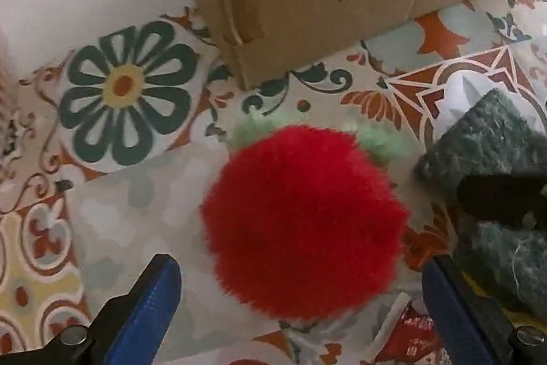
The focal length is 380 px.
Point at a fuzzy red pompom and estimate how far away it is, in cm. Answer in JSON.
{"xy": [304, 221], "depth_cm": 11.2}
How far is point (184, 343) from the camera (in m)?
0.157
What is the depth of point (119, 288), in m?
0.164
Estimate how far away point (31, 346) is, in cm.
15.2
